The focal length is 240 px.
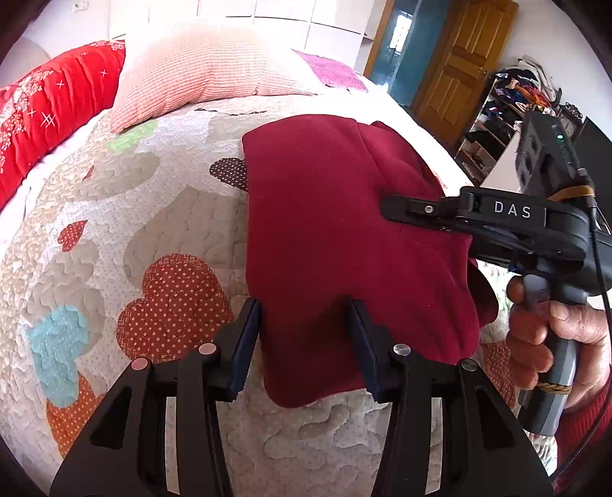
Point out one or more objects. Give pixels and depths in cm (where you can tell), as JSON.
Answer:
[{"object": "red cushion", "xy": [50, 111]}, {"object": "cluttered shelf", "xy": [501, 115]}, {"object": "pink striped pillow", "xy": [199, 77], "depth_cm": 26.0}, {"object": "purple cloth", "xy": [333, 71], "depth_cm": 48.3}, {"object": "wooden door", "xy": [467, 57]}, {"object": "dark red fleece garment", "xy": [329, 229], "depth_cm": 15.0}]

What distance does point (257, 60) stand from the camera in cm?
28.6

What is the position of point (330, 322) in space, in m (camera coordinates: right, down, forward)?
(0.015, 0.039, 0.124)

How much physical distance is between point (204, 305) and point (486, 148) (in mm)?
2219

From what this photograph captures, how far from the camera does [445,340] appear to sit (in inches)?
4.79

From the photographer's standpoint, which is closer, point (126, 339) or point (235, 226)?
point (126, 339)

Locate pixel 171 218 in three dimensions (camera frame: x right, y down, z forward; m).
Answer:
(-0.118, -0.030, 0.188)

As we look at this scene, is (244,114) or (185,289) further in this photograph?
(244,114)

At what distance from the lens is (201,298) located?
15.1 centimetres

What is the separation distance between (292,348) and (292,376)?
16 mm

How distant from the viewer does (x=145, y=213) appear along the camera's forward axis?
0.612 feet

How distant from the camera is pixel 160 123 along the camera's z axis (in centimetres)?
27.7

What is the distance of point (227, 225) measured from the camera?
19.4 centimetres

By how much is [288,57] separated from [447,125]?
99.34 inches

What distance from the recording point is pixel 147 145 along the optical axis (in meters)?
0.248

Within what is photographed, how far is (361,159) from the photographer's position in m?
0.191

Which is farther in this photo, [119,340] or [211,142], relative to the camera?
[211,142]

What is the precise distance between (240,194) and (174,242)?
0.260 ft
